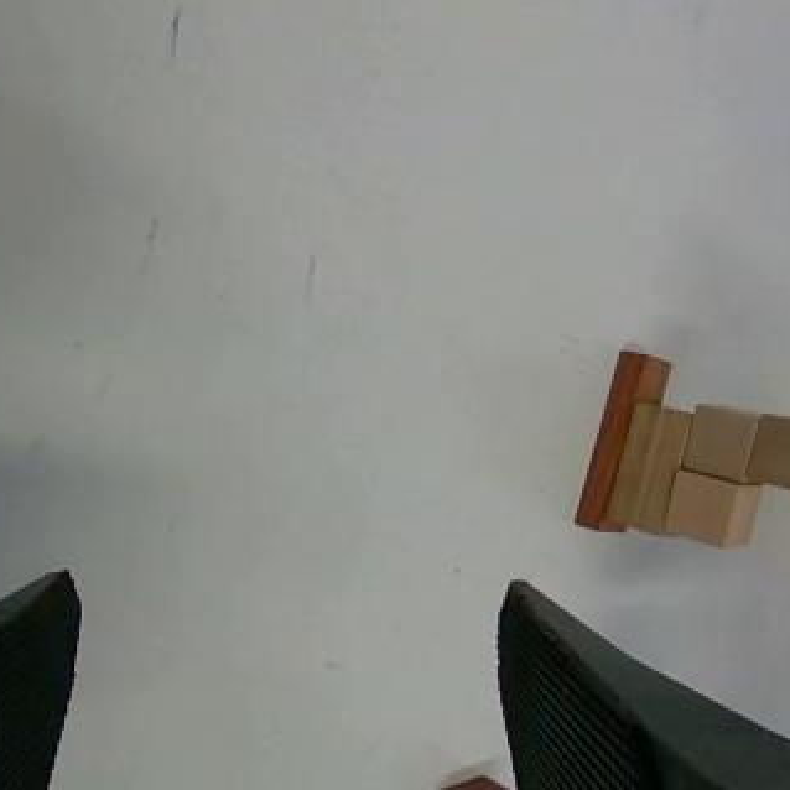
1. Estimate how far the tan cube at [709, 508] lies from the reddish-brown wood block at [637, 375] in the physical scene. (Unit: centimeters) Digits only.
7.4
